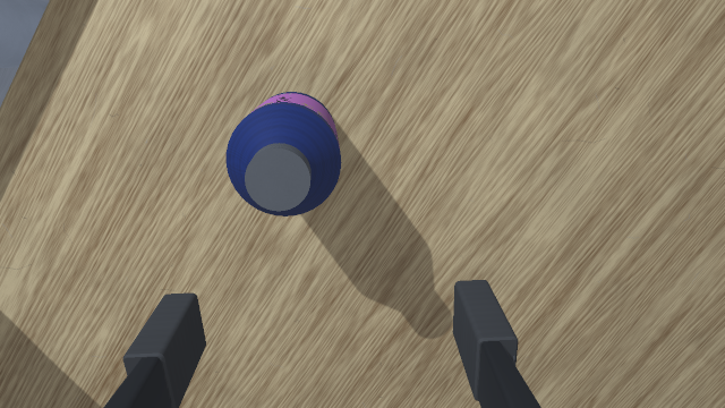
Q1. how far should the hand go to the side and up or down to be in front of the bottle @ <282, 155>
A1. About 2.4 centimetres left and 2.2 centimetres up.

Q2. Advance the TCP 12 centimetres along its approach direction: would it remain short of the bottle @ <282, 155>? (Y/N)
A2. N

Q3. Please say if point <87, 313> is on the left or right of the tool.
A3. It's left for point <87, 313>.

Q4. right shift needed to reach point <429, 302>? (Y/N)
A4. Y

